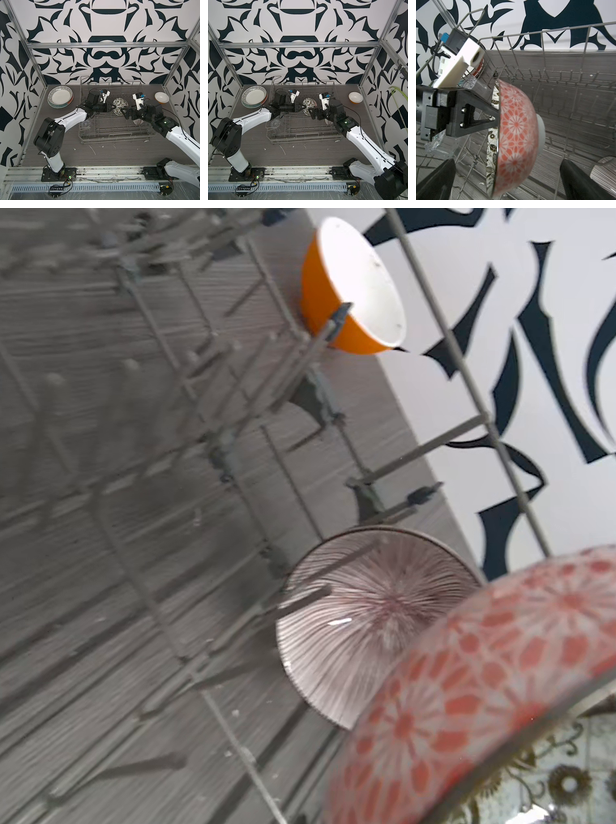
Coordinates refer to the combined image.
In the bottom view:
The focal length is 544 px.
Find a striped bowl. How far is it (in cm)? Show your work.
Position in the image: (368, 628)
Edge pixels: (292, 682), (424, 534)
Size in pixels = √((424 - 292)² + (682 - 534)²) = 198 px
Actual size ≈ 10.2 cm
Depth = focal length · actual size / size in pixels = 544 · 10.2 / 198 = 28.0 cm
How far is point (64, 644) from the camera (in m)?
0.249
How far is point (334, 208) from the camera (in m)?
0.602
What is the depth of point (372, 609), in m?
0.295
